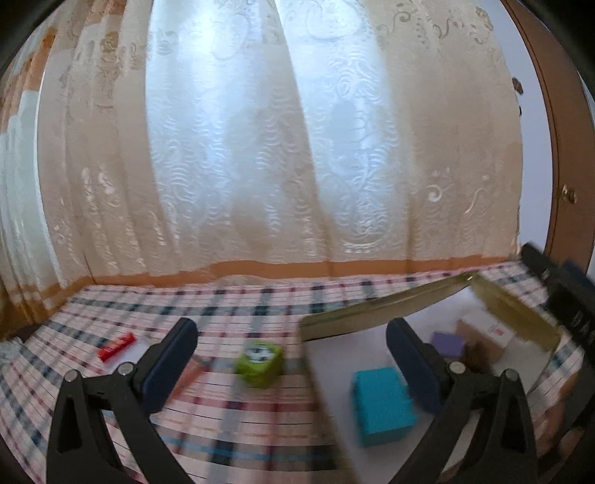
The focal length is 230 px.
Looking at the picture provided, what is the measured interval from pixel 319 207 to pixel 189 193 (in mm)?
220

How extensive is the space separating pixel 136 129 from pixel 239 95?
18.8 centimetres

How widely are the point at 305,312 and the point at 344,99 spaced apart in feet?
1.05

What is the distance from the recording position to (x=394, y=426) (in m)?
0.11

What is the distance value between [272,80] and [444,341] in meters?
0.41

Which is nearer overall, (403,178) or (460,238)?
(403,178)

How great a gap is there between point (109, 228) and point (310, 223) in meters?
0.42

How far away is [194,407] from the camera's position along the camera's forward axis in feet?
0.58

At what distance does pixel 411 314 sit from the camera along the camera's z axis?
0.27m

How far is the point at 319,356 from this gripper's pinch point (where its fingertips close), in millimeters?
124

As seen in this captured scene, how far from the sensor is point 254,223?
0.38 meters

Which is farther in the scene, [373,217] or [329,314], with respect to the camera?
[373,217]

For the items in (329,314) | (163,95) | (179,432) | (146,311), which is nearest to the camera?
(179,432)

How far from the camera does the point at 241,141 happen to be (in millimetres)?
326

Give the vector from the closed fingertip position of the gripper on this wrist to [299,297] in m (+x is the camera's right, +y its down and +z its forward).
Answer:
(0.014, 0.034, 0.229)

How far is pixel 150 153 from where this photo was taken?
0.987 feet

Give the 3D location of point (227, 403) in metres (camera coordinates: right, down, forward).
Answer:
(-0.063, 0.148, 0.185)

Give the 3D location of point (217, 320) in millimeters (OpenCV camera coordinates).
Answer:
(-109, 98, 315)

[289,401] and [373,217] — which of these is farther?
[373,217]

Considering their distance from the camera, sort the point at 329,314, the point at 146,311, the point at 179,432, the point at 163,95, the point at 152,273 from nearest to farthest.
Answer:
the point at 179,432 → the point at 329,314 → the point at 163,95 → the point at 146,311 → the point at 152,273

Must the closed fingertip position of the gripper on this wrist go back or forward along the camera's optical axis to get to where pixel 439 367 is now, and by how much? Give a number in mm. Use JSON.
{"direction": "back", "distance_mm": 69}

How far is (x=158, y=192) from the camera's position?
1.087 feet

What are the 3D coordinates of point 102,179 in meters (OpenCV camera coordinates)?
(-0.389, -0.154, 0.329)

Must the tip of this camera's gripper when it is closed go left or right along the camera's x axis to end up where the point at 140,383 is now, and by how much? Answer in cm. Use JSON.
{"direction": "left", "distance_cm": 5.0}

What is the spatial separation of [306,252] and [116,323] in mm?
368

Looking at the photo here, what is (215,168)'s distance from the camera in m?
0.36

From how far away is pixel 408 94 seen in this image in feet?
0.87
